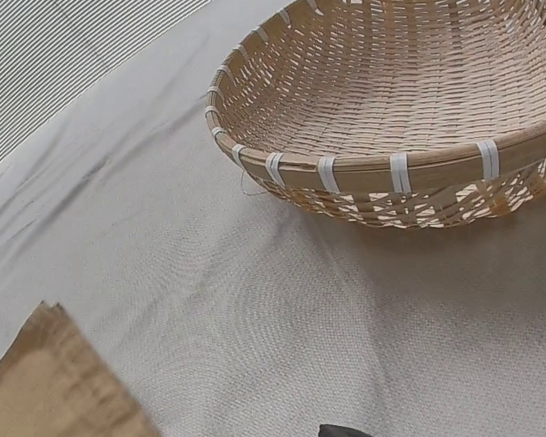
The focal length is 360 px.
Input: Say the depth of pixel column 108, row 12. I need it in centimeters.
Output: Around 99.4 centimeters
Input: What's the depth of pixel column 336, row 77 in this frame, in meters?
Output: Around 0.338 meters
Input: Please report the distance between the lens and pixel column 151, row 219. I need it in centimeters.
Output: Around 33.6 centimeters
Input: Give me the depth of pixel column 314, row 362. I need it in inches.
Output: Around 7.2 inches
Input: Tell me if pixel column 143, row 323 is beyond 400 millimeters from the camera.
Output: No
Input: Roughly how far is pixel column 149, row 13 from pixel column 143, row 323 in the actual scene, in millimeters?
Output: Around 1145 millimeters
